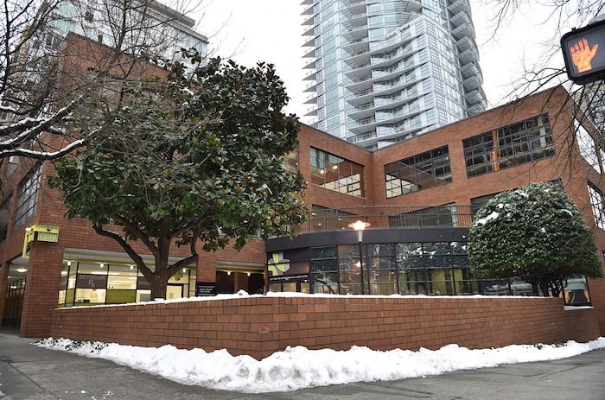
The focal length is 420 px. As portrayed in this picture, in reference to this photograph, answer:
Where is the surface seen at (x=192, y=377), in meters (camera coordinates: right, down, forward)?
(-1.45, 2.34, 5.46)

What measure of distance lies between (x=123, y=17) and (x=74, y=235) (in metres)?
10.9

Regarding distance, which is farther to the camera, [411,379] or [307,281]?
[307,281]

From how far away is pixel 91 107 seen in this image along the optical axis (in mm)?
6562

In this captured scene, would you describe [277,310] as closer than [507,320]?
Yes

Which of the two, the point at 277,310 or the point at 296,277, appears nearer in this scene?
the point at 277,310

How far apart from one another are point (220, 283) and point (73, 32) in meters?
19.4

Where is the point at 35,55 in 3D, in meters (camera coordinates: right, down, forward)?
(-4.67, -2.52, 7.26)

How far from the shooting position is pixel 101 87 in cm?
662

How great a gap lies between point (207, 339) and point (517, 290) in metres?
18.7

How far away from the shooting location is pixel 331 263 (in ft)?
66.3

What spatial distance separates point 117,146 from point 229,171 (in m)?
2.46

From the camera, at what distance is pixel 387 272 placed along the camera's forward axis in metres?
20.2

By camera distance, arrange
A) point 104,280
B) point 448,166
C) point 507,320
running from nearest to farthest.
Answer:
point 507,320 → point 104,280 → point 448,166

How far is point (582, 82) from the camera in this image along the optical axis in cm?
285

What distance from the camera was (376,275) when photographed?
790 inches

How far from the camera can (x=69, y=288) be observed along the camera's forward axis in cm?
1777

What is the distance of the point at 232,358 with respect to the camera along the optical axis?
5441 millimetres

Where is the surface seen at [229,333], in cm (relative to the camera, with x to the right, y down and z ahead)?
(-101, 185, 574)

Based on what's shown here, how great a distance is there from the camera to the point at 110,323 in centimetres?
936

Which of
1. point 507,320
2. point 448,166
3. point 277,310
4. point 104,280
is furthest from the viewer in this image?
point 448,166

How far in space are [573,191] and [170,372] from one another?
20229mm

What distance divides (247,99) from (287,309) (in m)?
6.62
